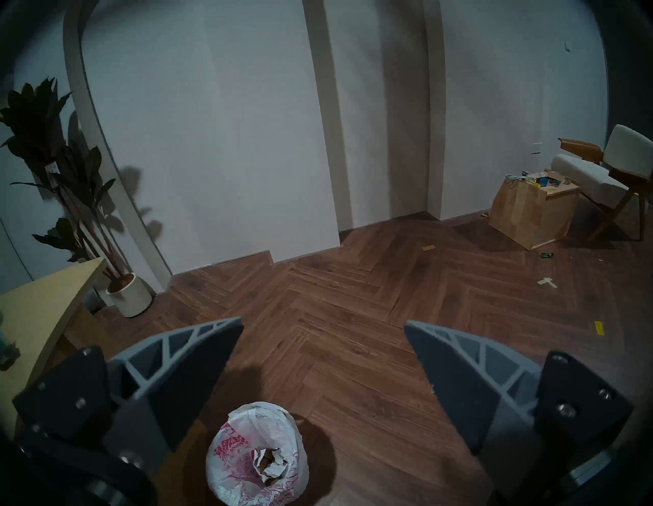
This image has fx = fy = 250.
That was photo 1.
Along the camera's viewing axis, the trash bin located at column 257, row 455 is 67 centimetres out.
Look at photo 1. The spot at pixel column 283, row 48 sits 111 centimetres from the camera.
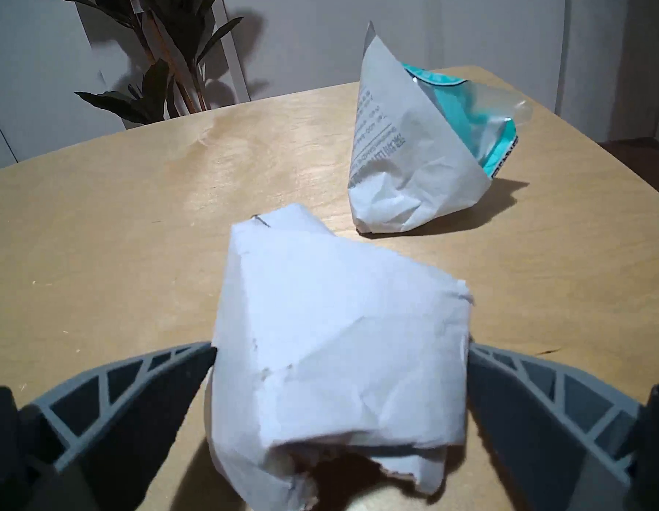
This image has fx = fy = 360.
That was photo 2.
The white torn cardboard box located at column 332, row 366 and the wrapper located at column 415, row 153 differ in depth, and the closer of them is the white torn cardboard box.
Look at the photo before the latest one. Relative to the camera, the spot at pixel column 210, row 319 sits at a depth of 135 centimetres.
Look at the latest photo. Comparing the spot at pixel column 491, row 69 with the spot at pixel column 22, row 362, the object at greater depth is the spot at pixel column 491, row 69.
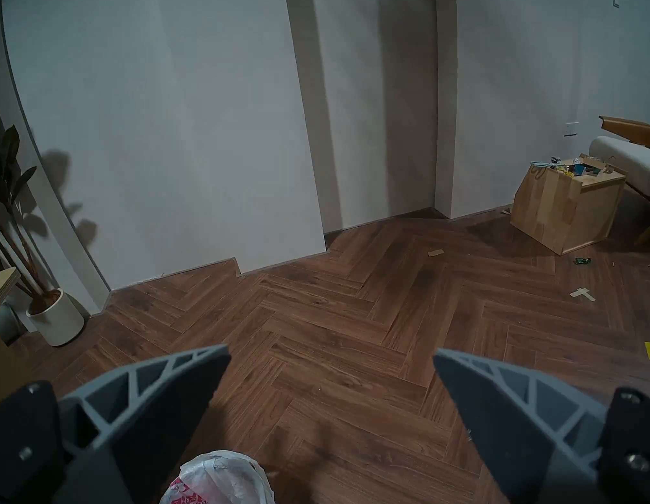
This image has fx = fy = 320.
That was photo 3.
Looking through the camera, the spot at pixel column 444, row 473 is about 75 centimetres away.
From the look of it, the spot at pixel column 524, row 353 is 102 centimetres from the camera.
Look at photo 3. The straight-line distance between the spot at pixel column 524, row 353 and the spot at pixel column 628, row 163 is 134 centimetres.
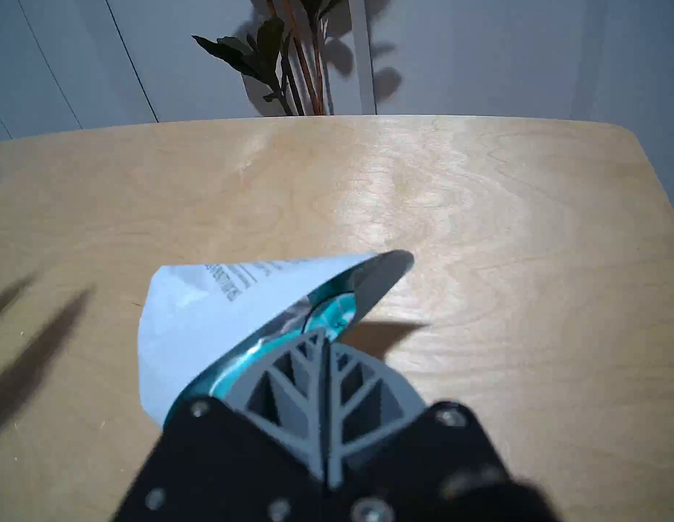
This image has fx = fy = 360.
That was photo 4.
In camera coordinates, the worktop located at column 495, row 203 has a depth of 23 centimetres.
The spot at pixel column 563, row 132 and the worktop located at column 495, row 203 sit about 12 centimetres from each other.
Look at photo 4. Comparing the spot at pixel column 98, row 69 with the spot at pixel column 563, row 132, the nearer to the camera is the spot at pixel column 563, row 132.
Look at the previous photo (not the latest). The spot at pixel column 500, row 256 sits 150 centimetres from the camera.
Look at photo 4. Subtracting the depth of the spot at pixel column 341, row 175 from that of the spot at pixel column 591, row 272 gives -10 centimetres.
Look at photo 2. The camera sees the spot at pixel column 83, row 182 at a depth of 34 centimetres.
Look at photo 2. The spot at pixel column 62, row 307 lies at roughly 19 centimetres from the camera.
